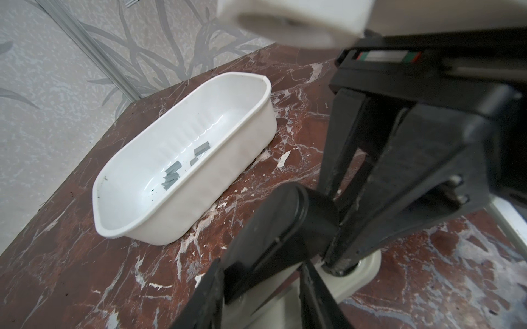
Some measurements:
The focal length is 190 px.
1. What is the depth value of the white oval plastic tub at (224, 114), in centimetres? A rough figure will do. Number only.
34
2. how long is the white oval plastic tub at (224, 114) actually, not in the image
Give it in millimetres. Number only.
233
